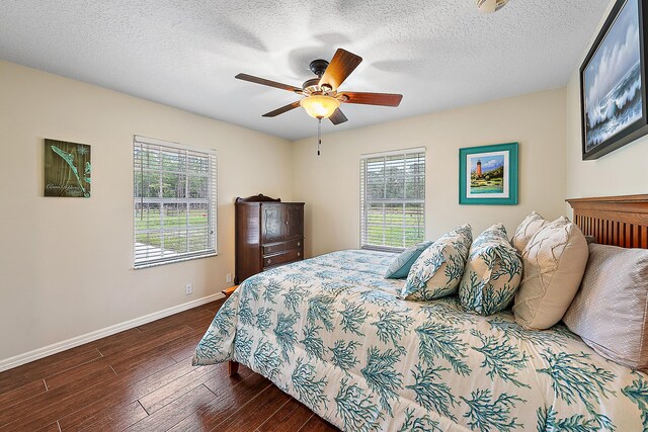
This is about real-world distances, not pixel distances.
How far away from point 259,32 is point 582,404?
249cm

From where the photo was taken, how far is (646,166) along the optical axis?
127 centimetres

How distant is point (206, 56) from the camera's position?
2.15 metres

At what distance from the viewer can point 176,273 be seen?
3332 mm

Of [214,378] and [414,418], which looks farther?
[214,378]

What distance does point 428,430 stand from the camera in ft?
3.92

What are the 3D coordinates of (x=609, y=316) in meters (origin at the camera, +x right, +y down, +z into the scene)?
(1.01, 0.36, 0.96)

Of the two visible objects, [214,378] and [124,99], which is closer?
[214,378]

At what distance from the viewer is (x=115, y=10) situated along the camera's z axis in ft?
5.47

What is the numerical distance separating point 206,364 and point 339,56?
232 centimetres

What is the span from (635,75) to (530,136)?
1.74 meters

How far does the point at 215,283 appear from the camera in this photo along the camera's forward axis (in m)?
3.75

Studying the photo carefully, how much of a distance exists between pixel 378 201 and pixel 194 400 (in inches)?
120

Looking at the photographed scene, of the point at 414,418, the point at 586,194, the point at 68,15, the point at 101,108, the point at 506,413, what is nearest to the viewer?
the point at 506,413

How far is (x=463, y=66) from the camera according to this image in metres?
2.30

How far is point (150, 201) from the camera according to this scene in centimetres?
311

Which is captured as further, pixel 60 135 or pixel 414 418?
pixel 60 135

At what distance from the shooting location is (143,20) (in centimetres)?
176

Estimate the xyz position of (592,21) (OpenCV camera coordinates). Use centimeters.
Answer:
(174, -125, 174)

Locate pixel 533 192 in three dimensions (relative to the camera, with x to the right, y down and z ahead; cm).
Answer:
(220, -24, 284)

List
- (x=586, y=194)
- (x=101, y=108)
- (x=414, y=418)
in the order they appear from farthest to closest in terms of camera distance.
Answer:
(x=101, y=108), (x=586, y=194), (x=414, y=418)

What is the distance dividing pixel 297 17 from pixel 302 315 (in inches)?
74.4

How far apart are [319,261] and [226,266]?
1898 mm
